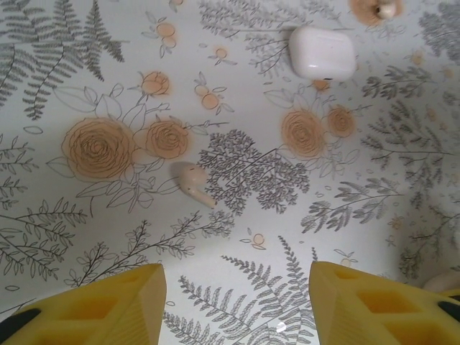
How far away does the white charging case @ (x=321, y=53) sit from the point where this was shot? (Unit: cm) 22.2
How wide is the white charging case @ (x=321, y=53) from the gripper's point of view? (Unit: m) 0.041
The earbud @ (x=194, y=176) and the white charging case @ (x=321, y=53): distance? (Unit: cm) 14.4
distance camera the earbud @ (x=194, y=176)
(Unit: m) 0.173
